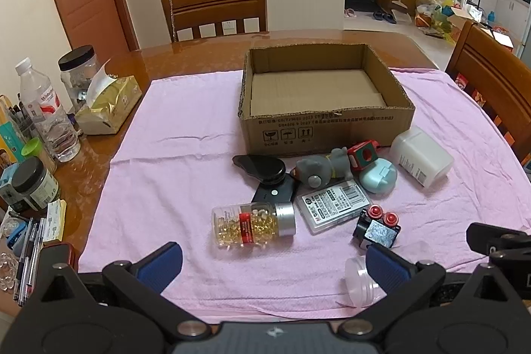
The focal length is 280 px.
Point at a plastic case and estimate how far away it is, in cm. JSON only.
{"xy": [335, 204], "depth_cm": 34.8}
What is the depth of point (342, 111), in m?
0.360
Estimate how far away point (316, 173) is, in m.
0.342
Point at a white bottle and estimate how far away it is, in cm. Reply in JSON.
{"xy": [417, 153], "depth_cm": 36.0}
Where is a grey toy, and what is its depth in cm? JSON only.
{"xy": [314, 170], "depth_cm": 34.1}
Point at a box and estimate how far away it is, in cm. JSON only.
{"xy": [308, 98], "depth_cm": 48.7}
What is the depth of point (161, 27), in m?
2.013
